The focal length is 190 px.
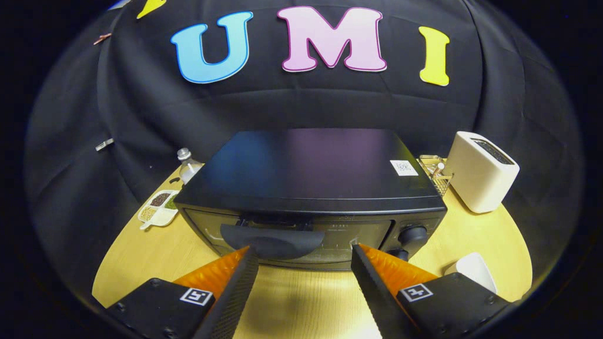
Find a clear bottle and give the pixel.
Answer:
[188,165]

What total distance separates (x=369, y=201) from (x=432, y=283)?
0.113 metres

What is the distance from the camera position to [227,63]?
570mm

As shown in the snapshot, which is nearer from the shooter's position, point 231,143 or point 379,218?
point 379,218

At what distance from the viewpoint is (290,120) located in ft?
2.327

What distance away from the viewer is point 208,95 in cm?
63.9

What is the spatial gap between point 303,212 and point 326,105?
60.3cm

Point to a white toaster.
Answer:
(481, 171)

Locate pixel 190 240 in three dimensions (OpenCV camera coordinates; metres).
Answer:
(-0.237, 0.171, 0.335)

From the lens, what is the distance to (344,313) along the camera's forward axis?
18.9cm

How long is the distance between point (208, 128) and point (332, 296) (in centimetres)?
77.5

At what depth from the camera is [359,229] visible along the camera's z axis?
0.173 metres

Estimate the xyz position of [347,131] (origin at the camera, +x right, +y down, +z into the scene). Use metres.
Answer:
(0.080, -0.076, 0.321)

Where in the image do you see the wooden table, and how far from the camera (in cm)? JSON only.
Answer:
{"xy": [296, 311], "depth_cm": 20.2}

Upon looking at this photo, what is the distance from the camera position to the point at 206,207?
18.0 centimetres

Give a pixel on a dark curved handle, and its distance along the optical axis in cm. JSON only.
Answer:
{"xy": [273, 242], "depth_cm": 15.8}

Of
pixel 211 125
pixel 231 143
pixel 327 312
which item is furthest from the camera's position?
pixel 211 125

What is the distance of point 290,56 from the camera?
0.565m

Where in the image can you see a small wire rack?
[435,171]

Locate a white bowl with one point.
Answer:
(477, 271)

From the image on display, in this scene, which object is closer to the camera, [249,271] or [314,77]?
[249,271]

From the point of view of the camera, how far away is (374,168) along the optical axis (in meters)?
0.217

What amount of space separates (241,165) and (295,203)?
0.110m
